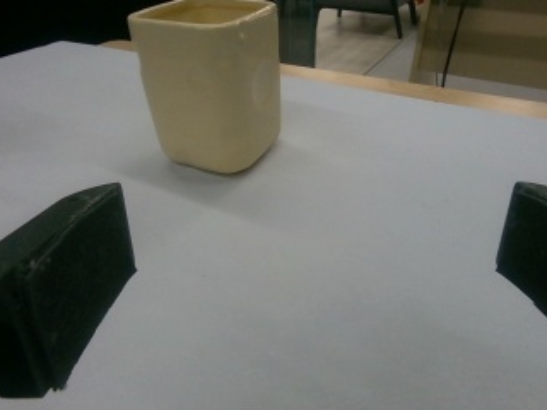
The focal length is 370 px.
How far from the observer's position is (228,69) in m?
0.24

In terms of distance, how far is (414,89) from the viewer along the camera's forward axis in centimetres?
47.5

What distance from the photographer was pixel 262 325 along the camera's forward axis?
0.617 feet

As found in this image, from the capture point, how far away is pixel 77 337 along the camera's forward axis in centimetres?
7.0

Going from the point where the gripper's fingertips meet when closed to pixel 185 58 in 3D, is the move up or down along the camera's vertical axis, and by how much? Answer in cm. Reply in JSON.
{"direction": "up", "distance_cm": 10.0}

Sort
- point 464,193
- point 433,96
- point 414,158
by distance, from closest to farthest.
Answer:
point 464,193 → point 414,158 → point 433,96

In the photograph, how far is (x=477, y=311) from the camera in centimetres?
18.6

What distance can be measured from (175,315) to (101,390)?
0.150ft

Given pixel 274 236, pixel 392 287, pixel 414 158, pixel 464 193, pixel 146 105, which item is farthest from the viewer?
pixel 146 105

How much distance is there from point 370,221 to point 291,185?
0.07 metres

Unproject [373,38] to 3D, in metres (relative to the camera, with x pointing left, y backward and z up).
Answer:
(-0.863, -3.152, 1.436)

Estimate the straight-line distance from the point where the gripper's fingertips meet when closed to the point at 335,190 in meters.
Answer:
0.17

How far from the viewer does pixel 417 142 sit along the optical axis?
32.6 centimetres

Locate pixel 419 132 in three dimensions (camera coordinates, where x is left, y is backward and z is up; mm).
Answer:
(-137, -341, 68)

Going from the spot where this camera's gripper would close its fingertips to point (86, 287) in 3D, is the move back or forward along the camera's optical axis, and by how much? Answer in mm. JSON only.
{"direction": "back", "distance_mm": 40}

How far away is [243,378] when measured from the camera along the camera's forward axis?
0.17 metres

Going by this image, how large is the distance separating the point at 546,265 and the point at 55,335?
96 mm

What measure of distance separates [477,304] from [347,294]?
0.07m

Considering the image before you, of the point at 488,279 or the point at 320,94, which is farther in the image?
the point at 320,94

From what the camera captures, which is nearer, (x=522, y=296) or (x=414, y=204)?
(x=522, y=296)

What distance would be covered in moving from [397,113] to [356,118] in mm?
45

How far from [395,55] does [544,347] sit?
2.96 meters

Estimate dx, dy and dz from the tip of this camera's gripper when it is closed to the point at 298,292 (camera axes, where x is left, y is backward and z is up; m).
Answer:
(0.000, -0.092, -0.042)

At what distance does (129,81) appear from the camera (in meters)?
0.47

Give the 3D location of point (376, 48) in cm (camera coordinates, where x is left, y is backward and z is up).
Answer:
(-82.4, -290.9, 124.3)

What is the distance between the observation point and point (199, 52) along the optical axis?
0.760 feet

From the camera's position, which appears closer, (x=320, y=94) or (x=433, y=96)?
(x=320, y=94)
